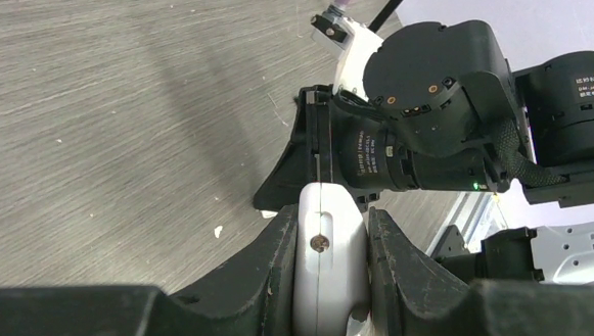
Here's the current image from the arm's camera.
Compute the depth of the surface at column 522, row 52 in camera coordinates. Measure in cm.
67 cm
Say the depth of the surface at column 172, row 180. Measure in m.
0.35 m
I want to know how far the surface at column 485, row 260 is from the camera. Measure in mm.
512 mm
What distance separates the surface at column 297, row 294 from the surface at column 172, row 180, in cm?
26 cm
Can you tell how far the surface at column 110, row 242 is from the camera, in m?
0.31 m
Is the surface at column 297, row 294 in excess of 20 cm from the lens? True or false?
false
